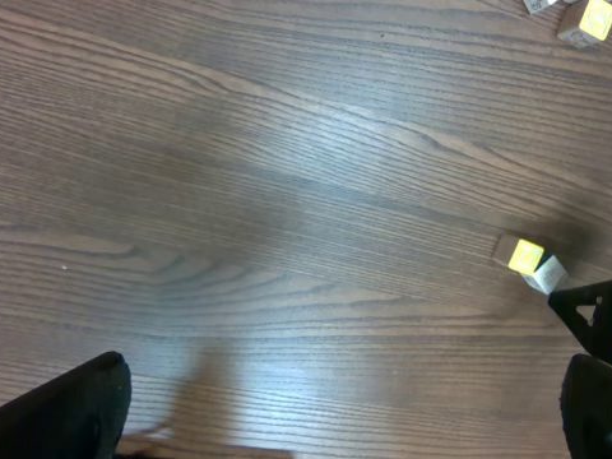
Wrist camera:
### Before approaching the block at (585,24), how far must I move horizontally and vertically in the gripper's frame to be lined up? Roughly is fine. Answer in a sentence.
It's 22 cm right and 8 cm up in the gripper's frame.

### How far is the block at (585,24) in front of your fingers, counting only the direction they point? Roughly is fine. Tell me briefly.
Roughly 34 cm.

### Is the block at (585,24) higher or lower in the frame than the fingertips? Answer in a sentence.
In the frame, the block at (585,24) appears higher than the fingertips.

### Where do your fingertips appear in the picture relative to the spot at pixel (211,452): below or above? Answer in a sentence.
The fingertips appear above the spot at pixel (211,452) in the picture.

